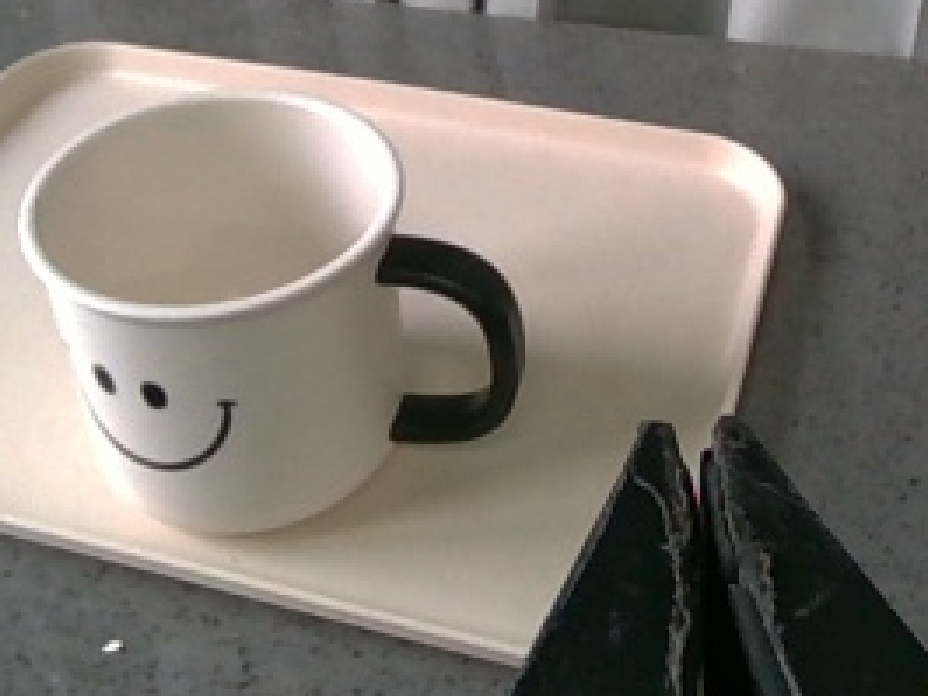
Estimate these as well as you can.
| the mug width (real) | 9.0 centimeters. |
